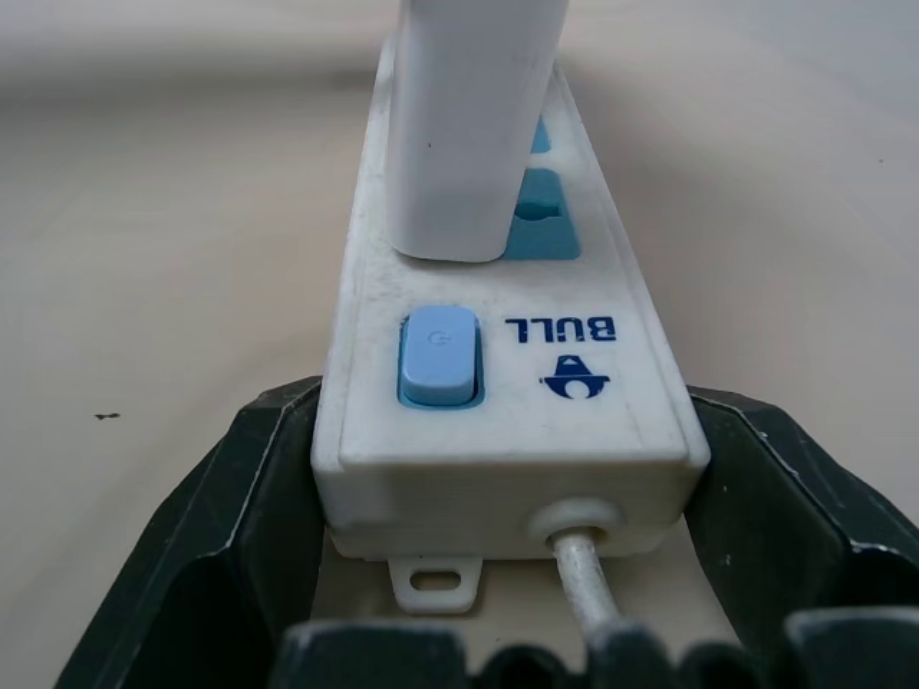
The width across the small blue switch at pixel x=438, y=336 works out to 0.010 m.
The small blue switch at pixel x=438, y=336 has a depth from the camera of 0.083 m.
